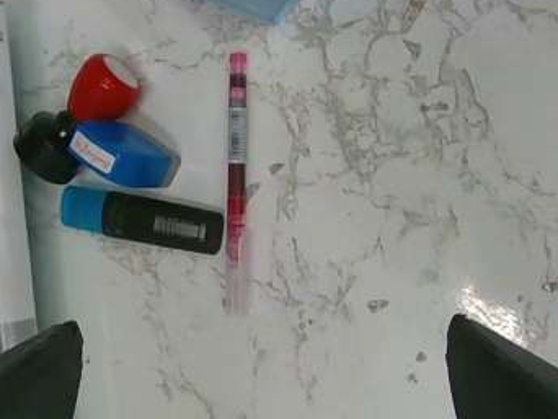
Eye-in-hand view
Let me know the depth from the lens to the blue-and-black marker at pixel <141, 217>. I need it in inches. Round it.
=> I'd estimate 14 in.
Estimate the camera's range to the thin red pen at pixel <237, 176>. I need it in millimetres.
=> The camera is 347 mm from the thin red pen at pixel <237, 176>.
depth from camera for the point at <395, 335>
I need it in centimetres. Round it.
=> About 32 cm.
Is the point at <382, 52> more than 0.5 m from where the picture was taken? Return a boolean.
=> False
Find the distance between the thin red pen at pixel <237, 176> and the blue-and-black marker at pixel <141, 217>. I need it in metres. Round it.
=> The distance is about 0.06 m.
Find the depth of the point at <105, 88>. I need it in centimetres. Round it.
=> Its depth is about 35 cm.
